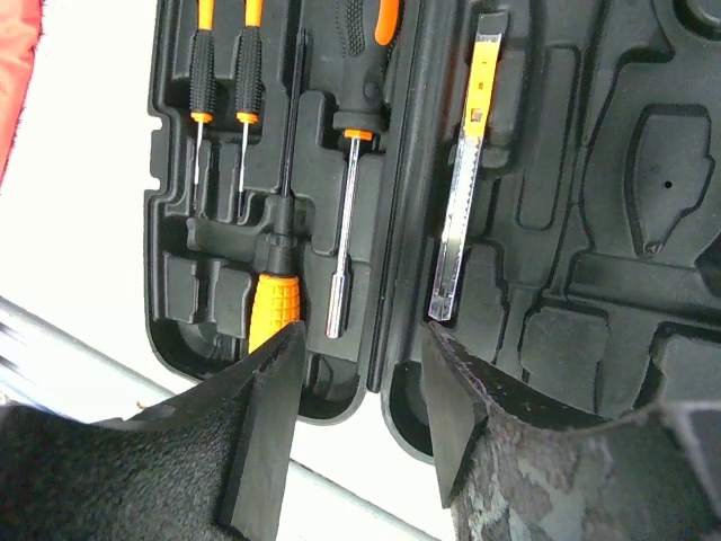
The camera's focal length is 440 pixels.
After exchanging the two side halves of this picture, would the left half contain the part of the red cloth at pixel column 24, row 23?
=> no
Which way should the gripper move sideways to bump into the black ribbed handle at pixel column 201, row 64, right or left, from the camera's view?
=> left
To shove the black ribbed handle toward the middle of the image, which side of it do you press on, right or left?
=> left
